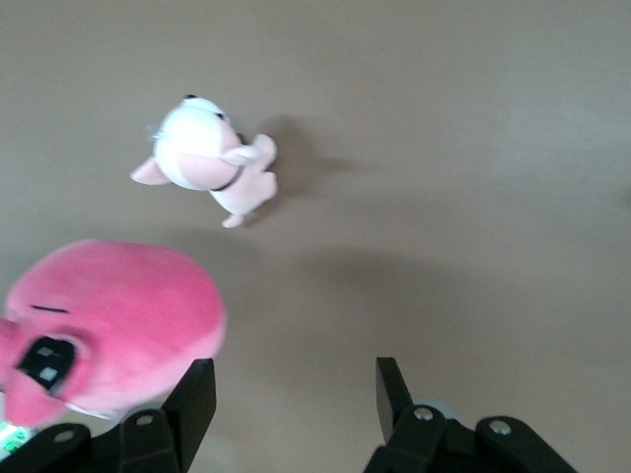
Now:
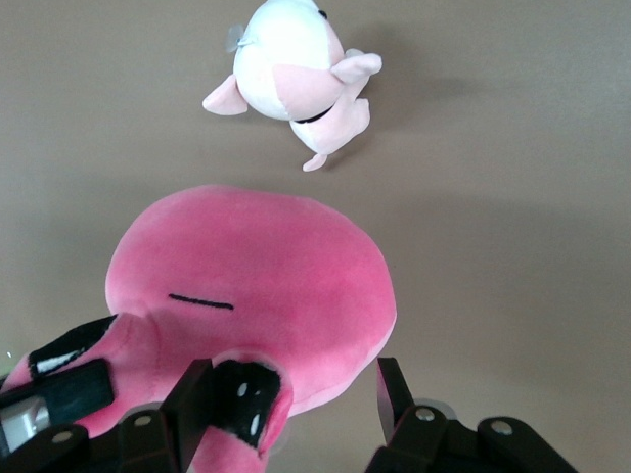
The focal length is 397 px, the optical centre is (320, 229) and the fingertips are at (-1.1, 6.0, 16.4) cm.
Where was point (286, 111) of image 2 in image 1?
[192, 185]
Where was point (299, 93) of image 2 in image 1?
[197, 173]
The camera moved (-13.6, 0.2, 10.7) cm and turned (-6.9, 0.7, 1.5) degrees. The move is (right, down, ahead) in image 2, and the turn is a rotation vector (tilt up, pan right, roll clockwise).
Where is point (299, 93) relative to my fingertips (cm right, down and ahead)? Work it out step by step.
Same point in image 1: (197, 173)
Lens distortion: small
Without the rotation = (197, 173) rotated by (6.9, -0.7, -1.5) degrees = (186, 126)
Parallax in x = 186 - 299 = -113 px
Pixels from centre = 186 - 320 = -134 px
Depth = (focal length · move right - pixels from centre · move ahead) / parallax = (397 · (-13.6) - (-134) · 10.7) / (-113) = (-5399.2 - (-1433.8)) / (-113) = -3965.4 / (-113) = 35.1 cm
Right of the camera = (x - centre x) · depth / focal length = (299 - 320) · 35.1 / 397 = -1.9 cm
Down from the camera = (y - centre y) · depth / focal length = (93 - 229) · 35.1 / 397 = -12.0 cm
Offset = (right, down, depth) - fingertips = (-1.9, -12.0, 35.1) - (-1.1, 6.0, 16.4) = (-0.8, -18.0, 18.7) cm
Is that point where the fingertips would close? no
